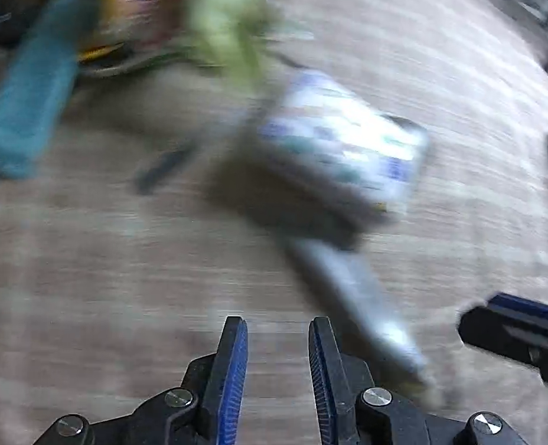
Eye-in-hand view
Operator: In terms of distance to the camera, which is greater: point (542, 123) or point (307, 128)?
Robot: point (542, 123)
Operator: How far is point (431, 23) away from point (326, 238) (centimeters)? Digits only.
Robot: 23.4
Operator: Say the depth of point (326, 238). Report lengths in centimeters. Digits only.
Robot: 18.1
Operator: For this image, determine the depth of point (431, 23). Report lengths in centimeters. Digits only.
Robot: 26.9
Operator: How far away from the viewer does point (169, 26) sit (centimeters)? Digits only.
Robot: 15.3
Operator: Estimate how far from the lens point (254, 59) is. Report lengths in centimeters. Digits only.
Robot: 16.4
